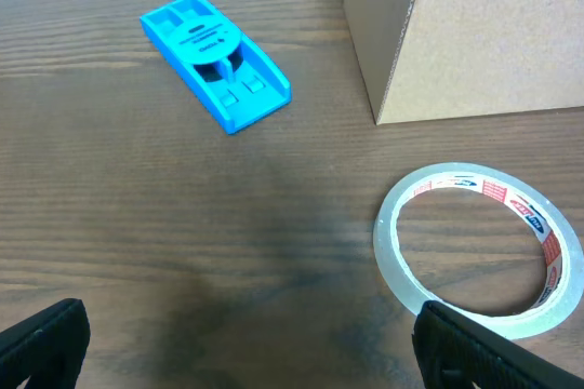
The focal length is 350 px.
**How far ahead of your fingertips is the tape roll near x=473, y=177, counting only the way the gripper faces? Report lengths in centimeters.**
Ignoring sideways offset, the tape roll near x=473, y=177 is ahead of the fingertips along the gripper's pointing direction by 10.7 cm.

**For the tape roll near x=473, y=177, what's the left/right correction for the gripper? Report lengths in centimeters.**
Laterally, the tape roll near x=473, y=177 lies away from the gripper tips by 12.5 cm right.

